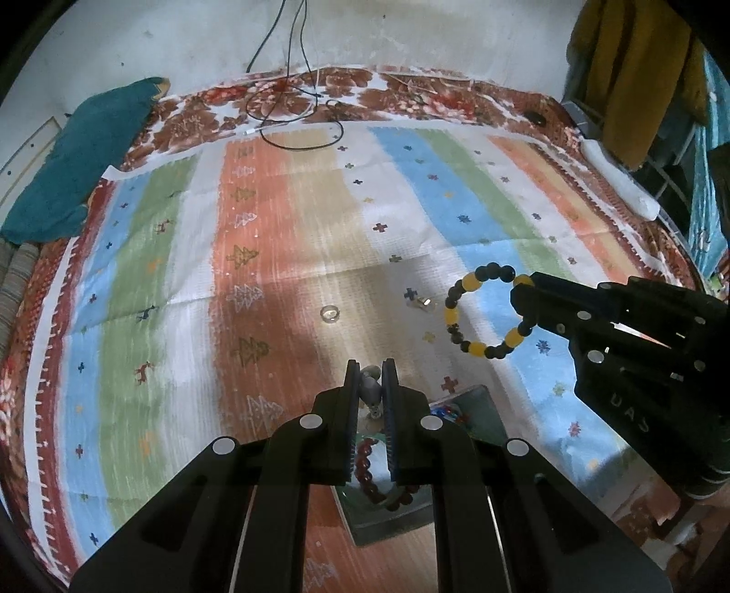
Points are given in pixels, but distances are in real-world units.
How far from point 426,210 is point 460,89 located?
0.687m

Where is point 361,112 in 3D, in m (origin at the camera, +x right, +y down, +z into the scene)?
(-0.021, -0.479, 0.600)

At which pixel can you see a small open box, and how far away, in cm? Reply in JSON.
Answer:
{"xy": [483, 405], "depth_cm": 20.5}

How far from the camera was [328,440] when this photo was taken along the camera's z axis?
76mm

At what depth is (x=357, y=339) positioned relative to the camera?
0.291 m

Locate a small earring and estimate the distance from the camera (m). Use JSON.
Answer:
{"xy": [422, 302], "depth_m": 0.323}

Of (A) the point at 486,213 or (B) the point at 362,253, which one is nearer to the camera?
(B) the point at 362,253

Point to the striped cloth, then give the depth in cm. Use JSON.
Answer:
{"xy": [283, 255], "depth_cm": 33.8}

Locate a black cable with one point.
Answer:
(302, 149)

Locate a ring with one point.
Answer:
[330, 313]

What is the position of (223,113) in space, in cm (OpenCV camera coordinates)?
(-38.2, -48.9, 53.7)

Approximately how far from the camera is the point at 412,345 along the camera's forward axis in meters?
0.294

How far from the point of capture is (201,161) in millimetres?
441

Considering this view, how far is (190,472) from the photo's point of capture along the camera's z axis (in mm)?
53

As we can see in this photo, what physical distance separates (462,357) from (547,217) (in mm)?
383

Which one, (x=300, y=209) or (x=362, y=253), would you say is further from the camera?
(x=300, y=209)

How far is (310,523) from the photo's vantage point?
0.182 m

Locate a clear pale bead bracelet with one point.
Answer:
(371, 387)

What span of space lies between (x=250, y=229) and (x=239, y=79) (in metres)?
0.685

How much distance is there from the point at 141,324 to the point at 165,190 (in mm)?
286

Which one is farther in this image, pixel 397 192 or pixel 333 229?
pixel 397 192

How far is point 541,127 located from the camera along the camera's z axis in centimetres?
74.1

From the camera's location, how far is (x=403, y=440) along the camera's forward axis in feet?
0.246
